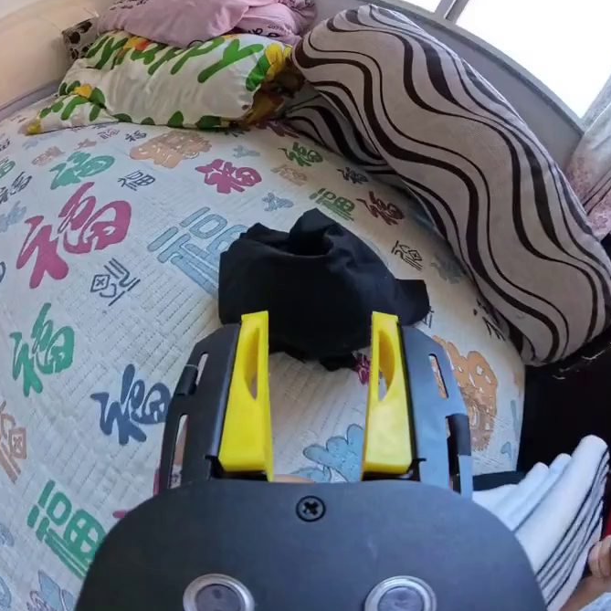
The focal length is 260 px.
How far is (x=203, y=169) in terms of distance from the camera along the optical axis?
46.7 cm

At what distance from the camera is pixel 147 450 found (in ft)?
0.68

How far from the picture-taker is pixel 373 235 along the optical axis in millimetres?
502

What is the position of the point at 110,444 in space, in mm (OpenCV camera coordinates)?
(-204, 142, 197)

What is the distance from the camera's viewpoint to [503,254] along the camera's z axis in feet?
1.30

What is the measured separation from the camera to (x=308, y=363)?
0.31 m

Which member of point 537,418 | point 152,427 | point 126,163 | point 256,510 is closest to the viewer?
point 256,510

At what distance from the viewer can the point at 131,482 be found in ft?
0.61

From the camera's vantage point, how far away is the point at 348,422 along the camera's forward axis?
11.26 inches

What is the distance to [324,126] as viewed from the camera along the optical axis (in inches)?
25.51

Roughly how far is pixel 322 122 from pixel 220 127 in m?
0.30

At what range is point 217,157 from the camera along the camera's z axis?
50.6 cm

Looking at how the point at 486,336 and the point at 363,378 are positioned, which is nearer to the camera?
the point at 363,378

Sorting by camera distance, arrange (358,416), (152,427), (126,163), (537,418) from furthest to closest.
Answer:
(126,163)
(537,418)
(358,416)
(152,427)

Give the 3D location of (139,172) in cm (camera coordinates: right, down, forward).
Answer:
(-34.0, -26.8, 41.6)

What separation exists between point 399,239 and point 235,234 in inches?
13.58

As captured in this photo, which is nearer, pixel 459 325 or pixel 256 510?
pixel 256 510

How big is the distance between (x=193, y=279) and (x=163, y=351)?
0.346 ft

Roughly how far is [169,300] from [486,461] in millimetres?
518

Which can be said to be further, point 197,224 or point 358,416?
point 197,224

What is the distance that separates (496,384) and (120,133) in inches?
41.29

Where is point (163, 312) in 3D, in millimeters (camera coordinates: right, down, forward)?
(-176, 9, 291)

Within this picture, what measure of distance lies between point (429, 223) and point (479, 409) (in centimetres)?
48.5
